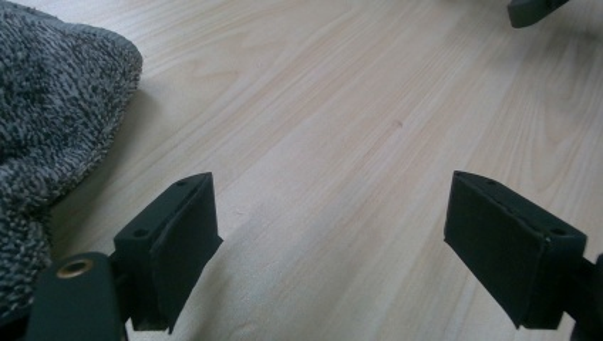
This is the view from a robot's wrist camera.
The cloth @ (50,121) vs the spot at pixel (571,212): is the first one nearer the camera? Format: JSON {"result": true}
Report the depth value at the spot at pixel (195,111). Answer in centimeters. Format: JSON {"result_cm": 15.4}
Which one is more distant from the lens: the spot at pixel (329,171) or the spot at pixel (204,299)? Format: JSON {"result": "spot at pixel (329,171)"}
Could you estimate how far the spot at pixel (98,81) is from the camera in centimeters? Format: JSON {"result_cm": 12.1}
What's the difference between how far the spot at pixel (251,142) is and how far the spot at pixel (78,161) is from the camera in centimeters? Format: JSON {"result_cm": 3.7}
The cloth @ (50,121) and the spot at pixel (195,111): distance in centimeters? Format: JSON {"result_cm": 5.9}
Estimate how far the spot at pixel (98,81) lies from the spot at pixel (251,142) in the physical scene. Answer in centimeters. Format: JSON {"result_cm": 6.6}
